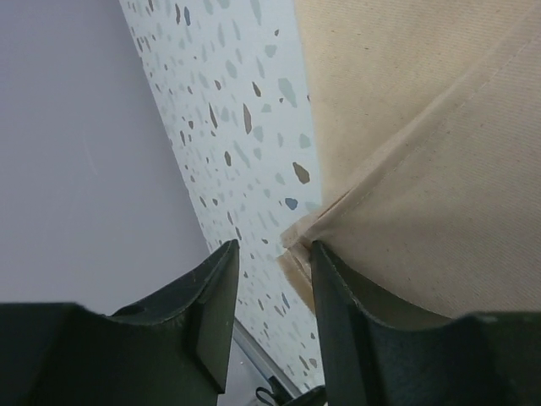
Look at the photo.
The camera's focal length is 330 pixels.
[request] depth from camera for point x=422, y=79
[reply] 11.6cm
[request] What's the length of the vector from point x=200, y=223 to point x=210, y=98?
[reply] 30.0cm
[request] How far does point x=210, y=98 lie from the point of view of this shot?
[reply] 32.4cm
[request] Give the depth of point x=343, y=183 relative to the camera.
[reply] 15.0cm
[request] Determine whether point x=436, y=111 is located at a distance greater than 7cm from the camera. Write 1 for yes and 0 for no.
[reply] 1
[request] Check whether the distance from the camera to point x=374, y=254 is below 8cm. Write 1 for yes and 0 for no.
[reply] 0
